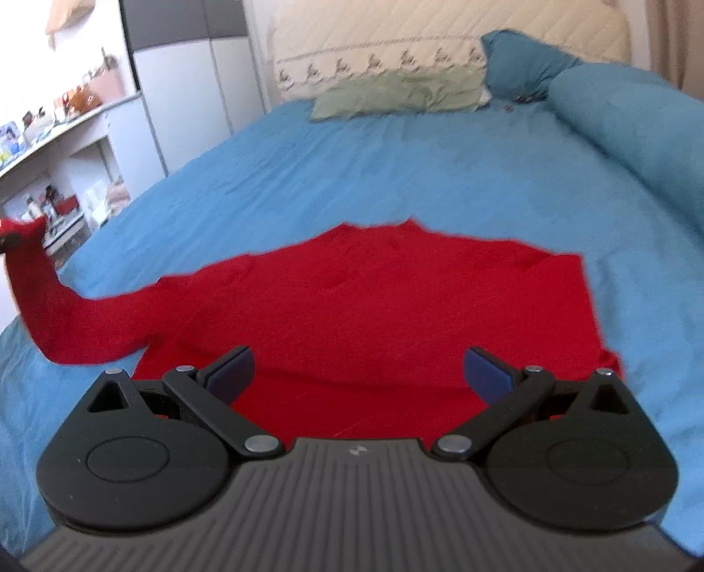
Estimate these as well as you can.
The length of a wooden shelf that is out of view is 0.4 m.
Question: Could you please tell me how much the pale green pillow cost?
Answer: The photo can't show its price.

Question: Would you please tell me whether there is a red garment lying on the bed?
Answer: Yes, a red garment is lying on the bed.

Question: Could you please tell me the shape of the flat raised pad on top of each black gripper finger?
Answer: Each pad is round.

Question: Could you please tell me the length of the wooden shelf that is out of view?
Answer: The wooden shelf is 0.4 m long.

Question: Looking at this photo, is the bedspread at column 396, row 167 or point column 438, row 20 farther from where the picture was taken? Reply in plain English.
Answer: My answer is point column 438, row 20.

